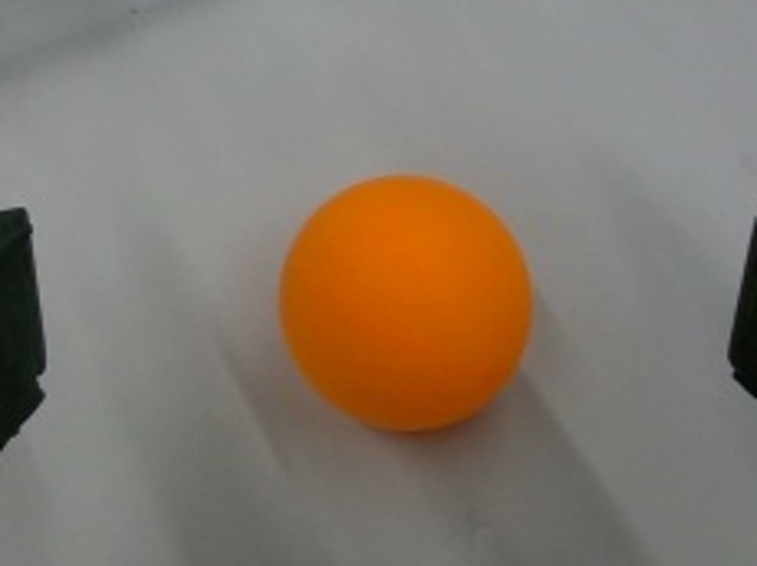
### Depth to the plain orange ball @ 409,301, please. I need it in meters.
0.097m

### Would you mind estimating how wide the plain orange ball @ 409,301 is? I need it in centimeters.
3.8cm

